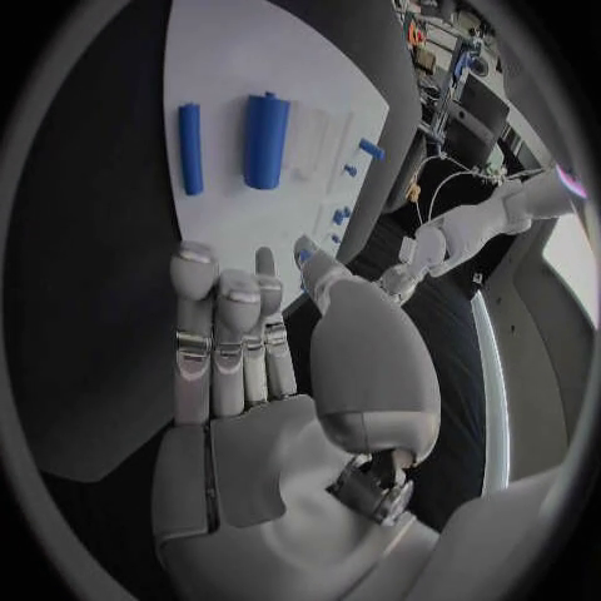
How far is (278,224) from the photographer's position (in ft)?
0.71

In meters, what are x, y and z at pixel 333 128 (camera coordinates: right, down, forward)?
(0.050, -0.179, 0.173)

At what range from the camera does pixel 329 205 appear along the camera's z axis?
0.934 ft

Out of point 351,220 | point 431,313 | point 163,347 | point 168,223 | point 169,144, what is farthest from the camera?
point 431,313

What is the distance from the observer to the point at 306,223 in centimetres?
26.4

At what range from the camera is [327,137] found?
0.581 ft

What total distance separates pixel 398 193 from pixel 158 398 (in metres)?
1.69

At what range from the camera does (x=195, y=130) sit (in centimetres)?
7.4

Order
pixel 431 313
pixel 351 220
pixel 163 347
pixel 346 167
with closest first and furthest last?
1. pixel 163 347
2. pixel 346 167
3. pixel 351 220
4. pixel 431 313

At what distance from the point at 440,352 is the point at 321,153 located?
1632 millimetres

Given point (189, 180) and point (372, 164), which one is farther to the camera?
point (372, 164)

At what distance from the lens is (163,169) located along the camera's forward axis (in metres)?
0.08

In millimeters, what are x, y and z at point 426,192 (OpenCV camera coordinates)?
(1994, -1311, 1904)

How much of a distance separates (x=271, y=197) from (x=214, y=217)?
6.9cm

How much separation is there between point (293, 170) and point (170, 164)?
134 mm

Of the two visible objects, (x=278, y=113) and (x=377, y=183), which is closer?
(x=278, y=113)

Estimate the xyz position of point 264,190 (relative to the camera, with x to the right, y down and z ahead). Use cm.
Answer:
(-3.2, -9.3, 16.3)

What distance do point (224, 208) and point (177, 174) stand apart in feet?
0.18

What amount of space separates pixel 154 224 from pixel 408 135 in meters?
0.71

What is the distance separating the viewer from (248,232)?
18.4cm

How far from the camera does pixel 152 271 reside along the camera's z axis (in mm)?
117

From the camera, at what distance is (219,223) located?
147mm
